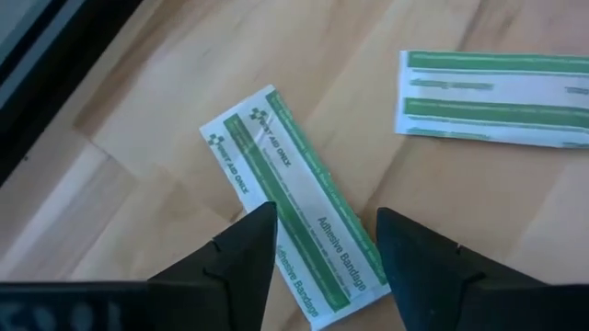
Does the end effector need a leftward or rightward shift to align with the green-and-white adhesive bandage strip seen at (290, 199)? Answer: left
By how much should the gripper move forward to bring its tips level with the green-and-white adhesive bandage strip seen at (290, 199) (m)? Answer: around 0.008 metres
